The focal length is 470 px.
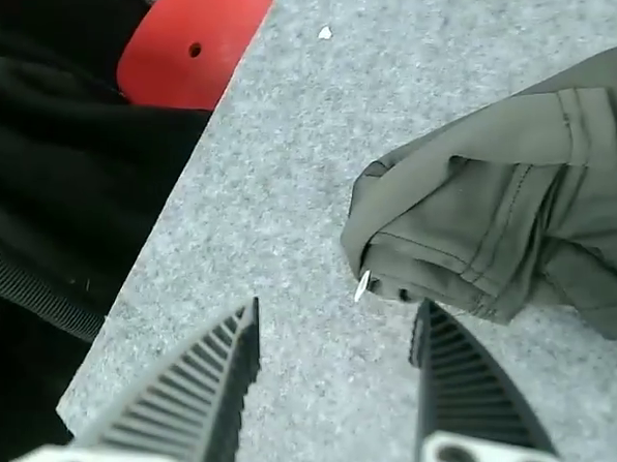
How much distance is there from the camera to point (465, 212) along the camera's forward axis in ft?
0.761

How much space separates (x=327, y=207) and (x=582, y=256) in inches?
5.51

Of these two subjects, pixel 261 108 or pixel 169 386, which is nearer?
pixel 169 386

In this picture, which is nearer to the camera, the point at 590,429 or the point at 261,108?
the point at 590,429

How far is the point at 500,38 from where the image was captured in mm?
283

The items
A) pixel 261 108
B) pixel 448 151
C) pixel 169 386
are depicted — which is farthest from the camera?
pixel 261 108

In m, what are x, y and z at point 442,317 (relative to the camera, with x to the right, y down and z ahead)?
(0.034, 0.022, 0.121)

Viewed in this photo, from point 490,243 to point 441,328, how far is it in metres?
0.130

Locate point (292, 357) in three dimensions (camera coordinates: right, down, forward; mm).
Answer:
(-10, 77, 287)

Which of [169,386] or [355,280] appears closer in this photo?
[169,386]

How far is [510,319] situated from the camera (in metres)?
0.243

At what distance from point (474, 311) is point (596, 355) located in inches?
2.54

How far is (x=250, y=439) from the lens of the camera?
0.289m

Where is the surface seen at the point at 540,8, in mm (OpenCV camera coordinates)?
(134, -129, 277)

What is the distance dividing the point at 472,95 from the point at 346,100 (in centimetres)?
7.7

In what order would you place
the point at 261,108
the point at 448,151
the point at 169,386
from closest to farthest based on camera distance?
1. the point at 169,386
2. the point at 448,151
3. the point at 261,108

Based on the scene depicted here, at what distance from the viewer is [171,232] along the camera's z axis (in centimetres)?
33.1

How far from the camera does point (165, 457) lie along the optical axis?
0.075 m

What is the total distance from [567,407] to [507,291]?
2.63 inches

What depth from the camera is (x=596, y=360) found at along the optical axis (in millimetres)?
244

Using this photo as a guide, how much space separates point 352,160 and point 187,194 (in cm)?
12.0

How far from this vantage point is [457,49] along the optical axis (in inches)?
11.45

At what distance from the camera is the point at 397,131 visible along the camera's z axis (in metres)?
0.295
